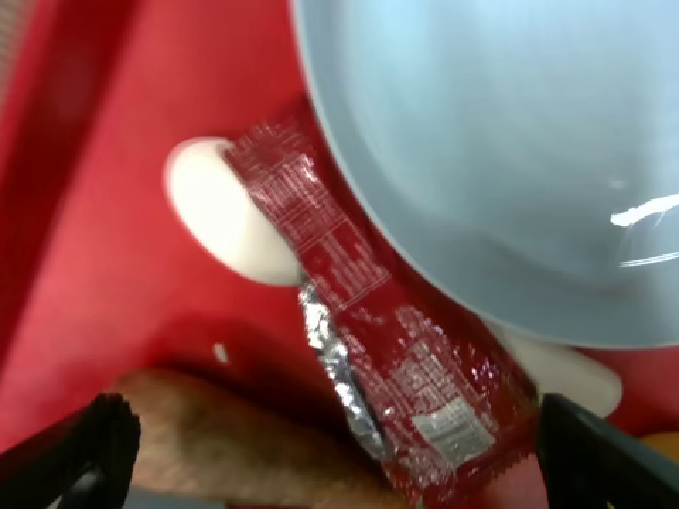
[request] What depth would a depth sensor at the camera report for the white spoon near <229, 225>?
a) 37 mm b) 67 mm c) 20 mm d) 122 mm
[reply] d
[request] Find out if the pale blue plate near <548, 156> is farther than 200 mm from the camera
a) No b) Yes
[reply] a
[request] What depth does the camera see the red-and-white wrapper near <376, 340> at?
a) 203 mm b) 73 mm c) 44 mm d) 122 mm
[reply] d
[request] Determine whether the surface at <552, 422> is positioned at a distance of less than 39 mm from the camera.
a) Yes b) No
[reply] b
[request] For this image, determine the depth of the brown stick near <236, 439>.
a) 52 mm b) 132 mm c) 83 mm
[reply] b
[request] Report the depth value at the surface at <668, 396>.
a) 117 mm b) 166 mm c) 235 mm
[reply] b
[request] Would you say the surface at <193, 385> is behind the surface at <28, 481>, depth-wise, from the camera's view?
a) No b) Yes
[reply] b
